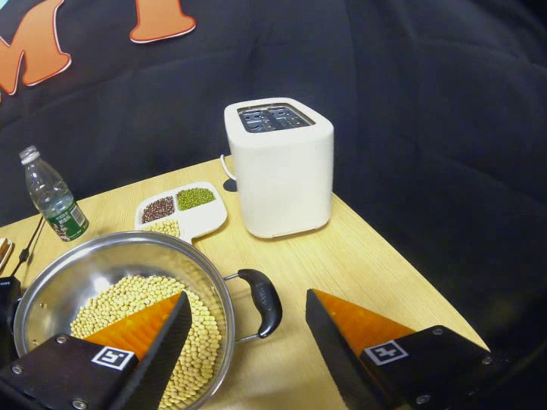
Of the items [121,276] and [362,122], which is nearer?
[121,276]

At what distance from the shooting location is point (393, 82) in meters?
0.508

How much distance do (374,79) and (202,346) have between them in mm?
730

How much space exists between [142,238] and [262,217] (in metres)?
0.158

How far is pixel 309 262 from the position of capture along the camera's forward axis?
0.299 metres

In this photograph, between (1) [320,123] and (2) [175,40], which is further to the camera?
(2) [175,40]

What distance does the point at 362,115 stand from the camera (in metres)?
0.641

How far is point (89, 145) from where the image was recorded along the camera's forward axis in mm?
464

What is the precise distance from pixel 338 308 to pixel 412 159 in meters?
0.619

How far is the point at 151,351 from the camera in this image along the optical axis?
75 millimetres

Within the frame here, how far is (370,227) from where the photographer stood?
0.337 metres

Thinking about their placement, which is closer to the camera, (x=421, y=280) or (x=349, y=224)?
(x=421, y=280)

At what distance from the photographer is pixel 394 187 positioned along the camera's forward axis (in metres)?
0.675

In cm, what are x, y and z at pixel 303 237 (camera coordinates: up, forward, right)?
(-5.1, 33.6, 4.2)

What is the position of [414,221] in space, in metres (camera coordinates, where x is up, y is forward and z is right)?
(-0.063, 0.663, 0.442)

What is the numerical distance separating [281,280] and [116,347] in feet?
0.734

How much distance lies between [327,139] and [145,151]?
1.632 feet

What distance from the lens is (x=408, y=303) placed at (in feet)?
0.740

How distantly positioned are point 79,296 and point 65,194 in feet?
0.548

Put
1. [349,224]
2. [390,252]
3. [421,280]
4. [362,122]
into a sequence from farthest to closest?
[362,122] → [349,224] → [390,252] → [421,280]

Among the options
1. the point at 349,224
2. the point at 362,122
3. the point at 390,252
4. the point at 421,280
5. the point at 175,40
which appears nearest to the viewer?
the point at 421,280

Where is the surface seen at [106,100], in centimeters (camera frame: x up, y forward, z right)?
(28.2, 42.5, -39.2)

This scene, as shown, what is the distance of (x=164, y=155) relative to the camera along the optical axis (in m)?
0.583
